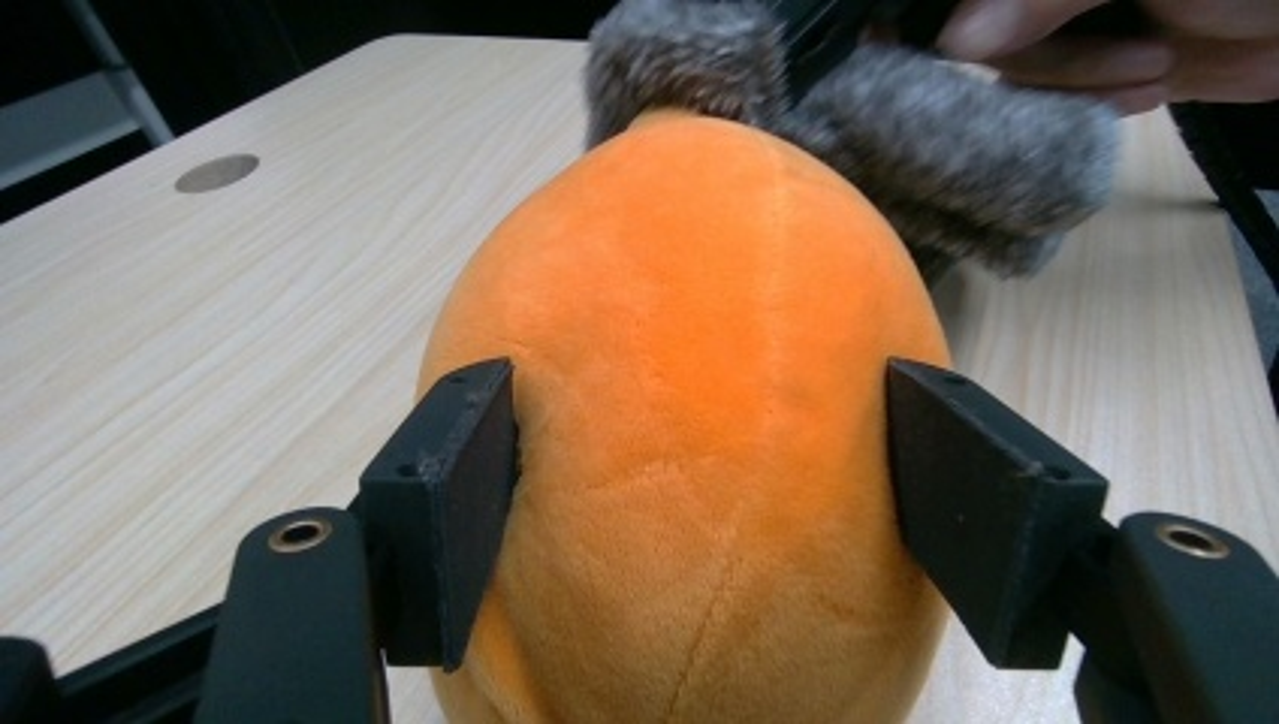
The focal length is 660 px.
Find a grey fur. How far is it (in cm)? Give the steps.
Position in the image: (975, 158)
Edge pixels: (592, 57), (1098, 207)
Apparent size = √((1098 − 592)² + (207 − 57)²) = 528 px
Actual size ≈ 12.5 cm
Depth = focal length × actual size ÷ apparent size = 660 × 12.5 ÷ 528 = 15.6 cm
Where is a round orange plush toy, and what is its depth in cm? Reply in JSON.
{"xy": [695, 294], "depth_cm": 9.0}
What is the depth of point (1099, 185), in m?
0.143
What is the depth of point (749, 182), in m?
0.096
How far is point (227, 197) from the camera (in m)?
0.377
